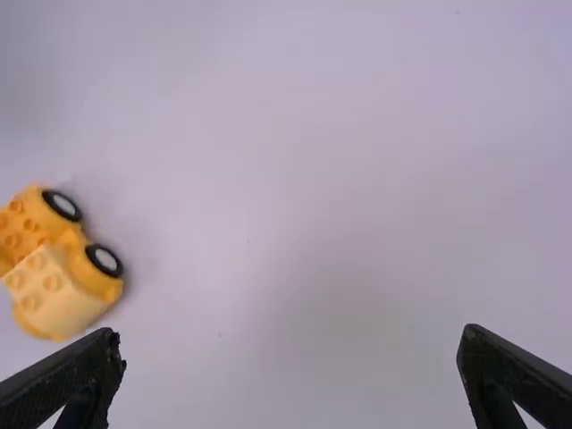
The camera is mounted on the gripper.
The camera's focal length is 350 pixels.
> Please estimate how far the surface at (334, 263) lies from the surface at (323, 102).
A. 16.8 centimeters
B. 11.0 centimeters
B. 11.0 centimeters
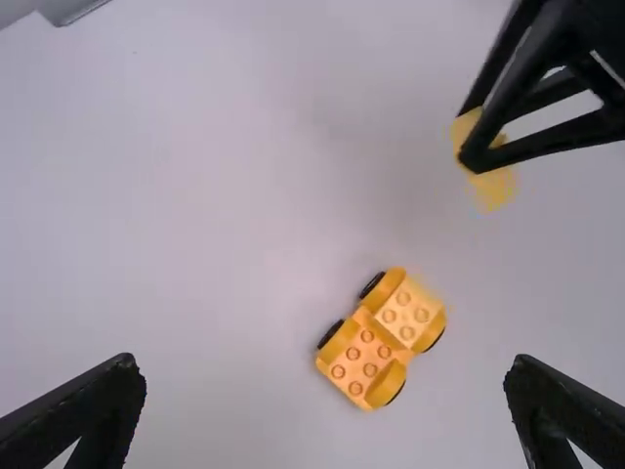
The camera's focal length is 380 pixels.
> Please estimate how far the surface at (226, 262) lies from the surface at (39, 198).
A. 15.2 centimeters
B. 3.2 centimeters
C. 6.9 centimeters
A. 15.2 centimeters
